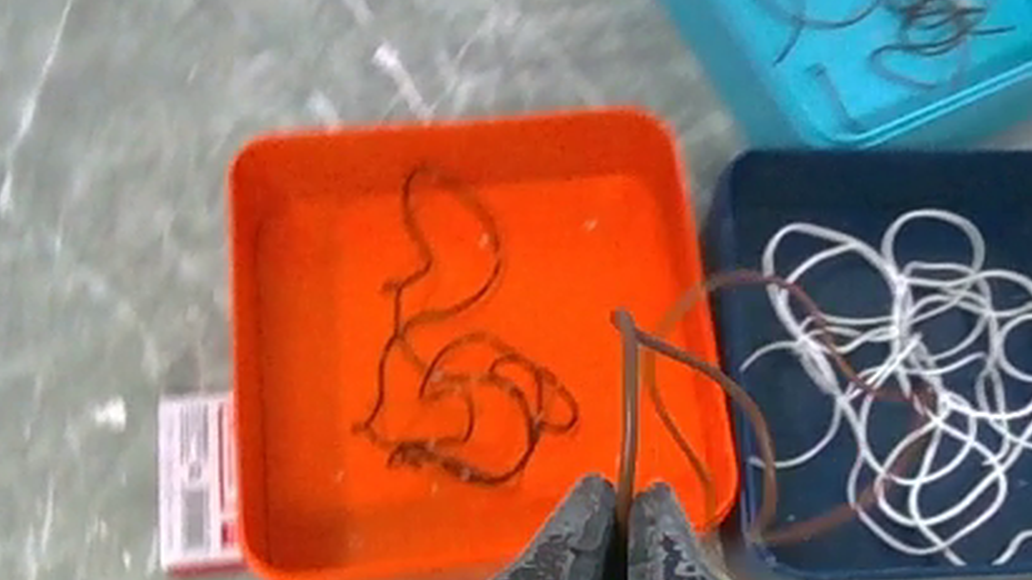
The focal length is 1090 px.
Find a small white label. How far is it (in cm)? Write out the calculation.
Position in the image: (192, 480)
Opposite edges: (190, 396), (201, 571)
Size in pixels = sqrt((201 - 190)**2 + (571 - 396)**2) = 175 px
Real size ~ 7.1 cm
Depth = focal length * real size / size in pixels = 1090 * 7.1 / 175 = 44.2 cm
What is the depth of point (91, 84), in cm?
49.9
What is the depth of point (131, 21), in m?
0.512
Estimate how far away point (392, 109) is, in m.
0.513
